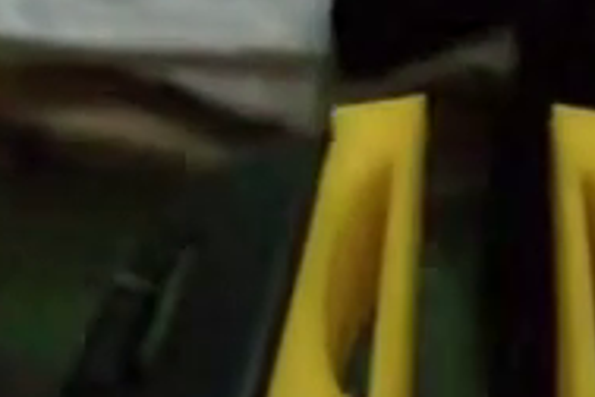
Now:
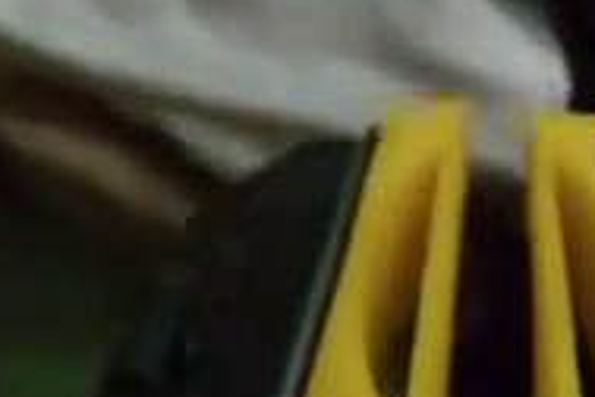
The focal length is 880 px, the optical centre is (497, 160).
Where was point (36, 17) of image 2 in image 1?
[39, 16]
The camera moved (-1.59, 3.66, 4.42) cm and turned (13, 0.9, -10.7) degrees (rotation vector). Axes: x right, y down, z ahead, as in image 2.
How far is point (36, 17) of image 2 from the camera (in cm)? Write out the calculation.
Match in image 1: (39, 16)
Lens distortion: too large to triangulate
Estimated depth ≈ 31.4 cm
